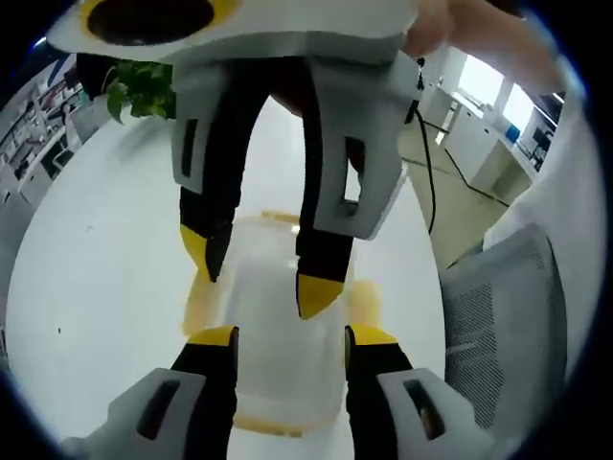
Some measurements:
The spot at pixel (325, 152): less than 100 millimetres from camera? Yes
Range to the spot at pixel (383, 227) in millimeters? Roughly 282 millimetres
From the camera, how far is the spot at pixel (343, 179) in millimeters? Roughly 65 millimetres
